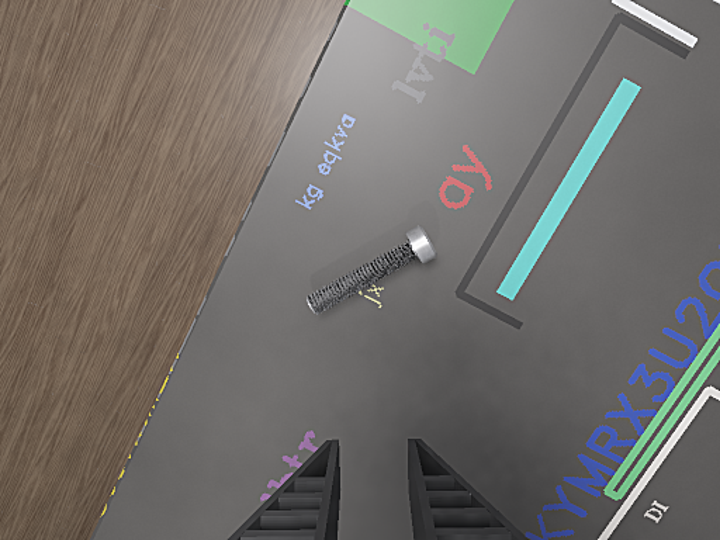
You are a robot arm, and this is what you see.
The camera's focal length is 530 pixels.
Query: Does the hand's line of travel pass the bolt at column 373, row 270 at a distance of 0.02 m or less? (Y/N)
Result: N
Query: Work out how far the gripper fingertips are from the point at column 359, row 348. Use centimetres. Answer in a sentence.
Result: From the end effector fingertips to the point at column 359, row 348 it is 11.3 cm.
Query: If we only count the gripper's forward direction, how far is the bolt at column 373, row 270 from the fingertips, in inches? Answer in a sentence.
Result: Only counting the approach direction, the bolt at column 373, row 270 is forward of the fingertip plane by 4.0 in.
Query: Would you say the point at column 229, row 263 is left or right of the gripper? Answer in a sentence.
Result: For alignment with the point at column 229, row 263, the direction of travel is left.
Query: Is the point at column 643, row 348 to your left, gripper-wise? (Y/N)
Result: N
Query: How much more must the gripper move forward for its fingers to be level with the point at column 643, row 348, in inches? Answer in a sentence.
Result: The gripper's remaining advance to be level with the point at column 643, row 348 is 4.3 in.
